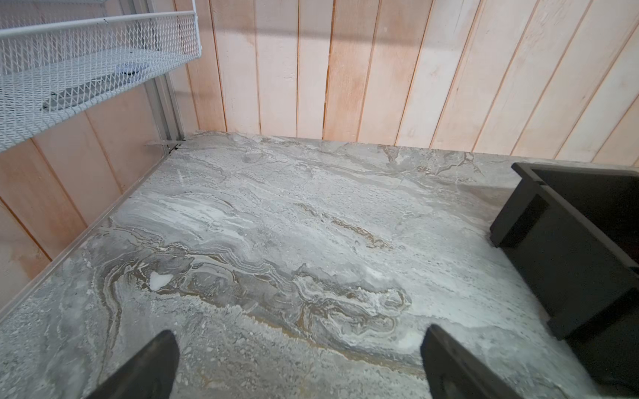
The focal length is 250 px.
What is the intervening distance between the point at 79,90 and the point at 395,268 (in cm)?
31.5

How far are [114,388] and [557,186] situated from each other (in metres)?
0.36

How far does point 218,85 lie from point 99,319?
36.8 centimetres

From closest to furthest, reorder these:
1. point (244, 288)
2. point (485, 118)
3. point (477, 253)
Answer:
1. point (244, 288)
2. point (477, 253)
3. point (485, 118)

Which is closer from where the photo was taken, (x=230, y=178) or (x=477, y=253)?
(x=477, y=253)

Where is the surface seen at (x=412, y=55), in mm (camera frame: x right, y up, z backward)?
(144, 212, -405)

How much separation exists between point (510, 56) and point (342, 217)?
1.191 feet

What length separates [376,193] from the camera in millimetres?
348

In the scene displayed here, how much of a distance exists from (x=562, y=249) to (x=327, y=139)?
35.1 cm

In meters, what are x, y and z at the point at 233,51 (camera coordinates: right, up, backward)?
(-0.143, 0.227, -0.400)

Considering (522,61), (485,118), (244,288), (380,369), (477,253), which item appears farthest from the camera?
(485,118)

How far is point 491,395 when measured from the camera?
0.07 metres

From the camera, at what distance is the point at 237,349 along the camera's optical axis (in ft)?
0.60

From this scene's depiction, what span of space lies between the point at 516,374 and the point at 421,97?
0.37m

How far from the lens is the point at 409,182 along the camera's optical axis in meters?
0.38

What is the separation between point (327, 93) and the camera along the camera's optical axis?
0.44 metres

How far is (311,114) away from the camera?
45.5 centimetres

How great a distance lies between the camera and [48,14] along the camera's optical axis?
0.733 ft

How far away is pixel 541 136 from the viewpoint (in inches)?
18.65

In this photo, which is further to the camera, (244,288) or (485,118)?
(485,118)

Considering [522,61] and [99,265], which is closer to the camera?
[99,265]

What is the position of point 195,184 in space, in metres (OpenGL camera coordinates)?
(-0.171, 0.019, -0.330)

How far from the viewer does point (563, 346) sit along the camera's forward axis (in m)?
0.21
